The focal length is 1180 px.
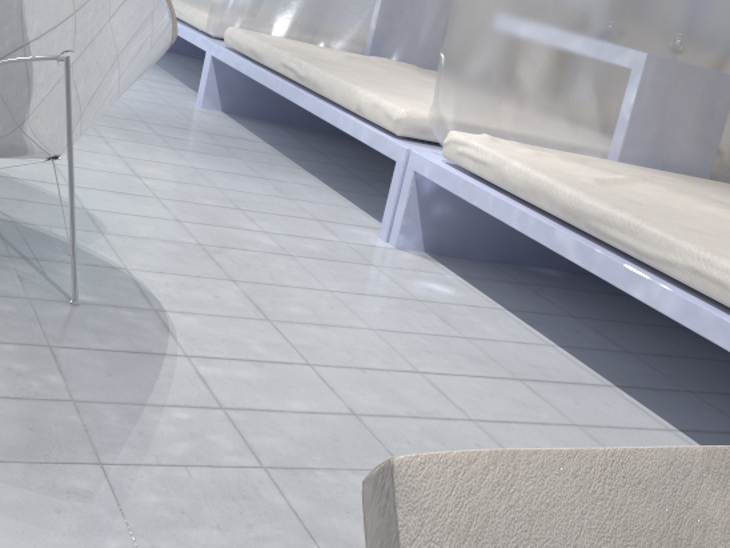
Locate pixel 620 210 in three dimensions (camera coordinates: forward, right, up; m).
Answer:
(2.67, 0.59, 0.15)

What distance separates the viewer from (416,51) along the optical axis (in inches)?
233

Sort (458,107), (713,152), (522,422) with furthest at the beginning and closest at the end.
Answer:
(713,152)
(458,107)
(522,422)

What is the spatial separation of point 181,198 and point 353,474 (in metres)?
1.84

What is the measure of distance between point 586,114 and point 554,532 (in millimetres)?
3115

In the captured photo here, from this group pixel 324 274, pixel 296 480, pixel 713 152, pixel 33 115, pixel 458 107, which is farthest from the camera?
pixel 713 152

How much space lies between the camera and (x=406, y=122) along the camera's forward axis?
3.69 meters

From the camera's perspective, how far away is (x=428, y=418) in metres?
2.24

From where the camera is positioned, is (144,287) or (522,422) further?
(144,287)

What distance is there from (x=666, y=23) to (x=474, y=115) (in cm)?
77

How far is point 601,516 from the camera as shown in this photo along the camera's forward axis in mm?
836

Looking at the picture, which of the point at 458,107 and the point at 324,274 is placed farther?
the point at 458,107

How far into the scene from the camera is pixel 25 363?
6.80 ft

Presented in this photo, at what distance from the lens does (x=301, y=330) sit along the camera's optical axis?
260 cm

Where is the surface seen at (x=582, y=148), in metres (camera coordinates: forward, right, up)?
(3.82, 0.71, 0.41)

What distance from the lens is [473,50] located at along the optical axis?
3.57 metres

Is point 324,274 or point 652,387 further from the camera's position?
point 324,274

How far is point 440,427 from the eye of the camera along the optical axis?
221cm

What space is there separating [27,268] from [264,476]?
99 centimetres

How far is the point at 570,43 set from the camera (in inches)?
144

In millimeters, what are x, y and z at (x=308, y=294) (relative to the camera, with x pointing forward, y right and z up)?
(2891, -135, -48)

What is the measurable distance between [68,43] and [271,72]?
2.45m

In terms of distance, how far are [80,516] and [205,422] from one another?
416mm
